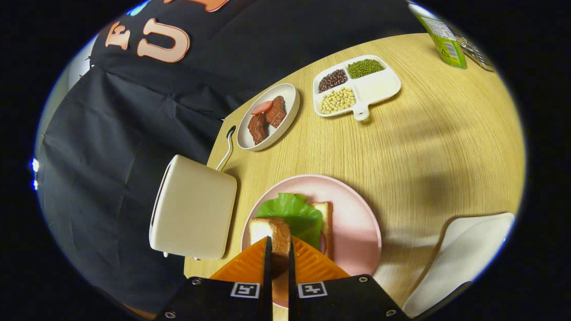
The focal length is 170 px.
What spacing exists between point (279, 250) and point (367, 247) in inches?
3.55

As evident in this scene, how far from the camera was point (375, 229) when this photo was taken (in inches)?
5.32

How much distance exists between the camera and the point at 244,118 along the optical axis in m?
0.468

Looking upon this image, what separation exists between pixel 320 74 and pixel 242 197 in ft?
1.160

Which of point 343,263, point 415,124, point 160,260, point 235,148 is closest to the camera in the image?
point 343,263

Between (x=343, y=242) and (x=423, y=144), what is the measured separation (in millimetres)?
159

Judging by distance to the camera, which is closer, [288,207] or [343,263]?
[343,263]

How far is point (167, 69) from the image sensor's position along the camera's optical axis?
0.604 m

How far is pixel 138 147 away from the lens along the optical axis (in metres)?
0.721

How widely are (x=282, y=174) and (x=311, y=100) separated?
0.632 ft

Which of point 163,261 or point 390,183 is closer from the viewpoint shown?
point 390,183

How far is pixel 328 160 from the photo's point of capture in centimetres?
24.0

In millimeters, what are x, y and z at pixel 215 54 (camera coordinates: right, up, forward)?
(-281, 510, 526)

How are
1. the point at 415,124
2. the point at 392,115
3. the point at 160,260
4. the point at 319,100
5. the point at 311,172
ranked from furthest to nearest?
the point at 160,260
the point at 319,100
the point at 311,172
the point at 392,115
the point at 415,124

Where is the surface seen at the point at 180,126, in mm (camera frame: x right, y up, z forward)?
(-634, 247, 869)

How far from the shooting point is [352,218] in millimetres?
163

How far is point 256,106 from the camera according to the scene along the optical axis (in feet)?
1.409

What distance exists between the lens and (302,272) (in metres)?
0.081

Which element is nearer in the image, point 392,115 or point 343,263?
point 343,263

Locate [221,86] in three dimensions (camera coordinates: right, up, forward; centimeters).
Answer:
(-32.6, 44.7, 76.5)

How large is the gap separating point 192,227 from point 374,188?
300mm

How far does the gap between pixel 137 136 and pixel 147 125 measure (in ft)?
0.340

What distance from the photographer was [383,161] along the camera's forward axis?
0.593ft
